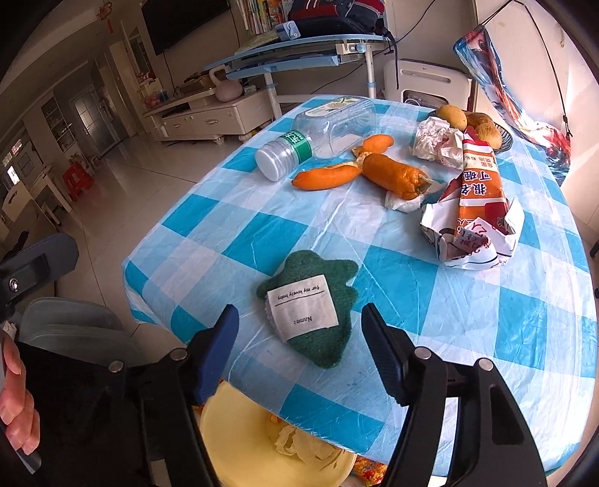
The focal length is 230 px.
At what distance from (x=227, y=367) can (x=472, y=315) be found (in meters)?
0.16

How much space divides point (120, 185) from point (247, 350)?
2267 millimetres

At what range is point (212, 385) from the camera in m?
0.07

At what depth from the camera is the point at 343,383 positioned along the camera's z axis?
0.11 m

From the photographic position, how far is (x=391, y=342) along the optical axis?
0.257ft

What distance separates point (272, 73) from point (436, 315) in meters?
1.55

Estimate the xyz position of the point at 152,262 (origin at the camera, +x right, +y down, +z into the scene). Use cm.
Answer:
(-14.6, 1.1, 19.6)

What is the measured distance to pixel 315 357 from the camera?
10.8cm

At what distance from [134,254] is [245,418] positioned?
0.34m

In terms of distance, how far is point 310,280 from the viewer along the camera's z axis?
127 millimetres

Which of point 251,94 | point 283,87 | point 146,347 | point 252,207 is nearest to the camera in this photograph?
point 252,207

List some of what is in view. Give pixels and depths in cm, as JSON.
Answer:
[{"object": "empty plastic bottle", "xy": [318, 131], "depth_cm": 21.5}, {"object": "white label", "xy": [307, 307], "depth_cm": 11.8}, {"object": "yellow basin", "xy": [240, 442], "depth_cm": 29.4}, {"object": "orange snack packet", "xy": [477, 210], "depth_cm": 12.9}, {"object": "crumpled white wrapper", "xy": [438, 144], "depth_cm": 20.5}]

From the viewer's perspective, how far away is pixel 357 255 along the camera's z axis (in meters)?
0.16

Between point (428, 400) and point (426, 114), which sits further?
point (426, 114)

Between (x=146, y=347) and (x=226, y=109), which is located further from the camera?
(x=226, y=109)

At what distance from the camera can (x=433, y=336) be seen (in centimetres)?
11.4

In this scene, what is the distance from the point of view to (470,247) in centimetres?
10.7

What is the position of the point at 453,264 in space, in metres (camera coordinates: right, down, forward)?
(0.095, 0.008, 0.120)
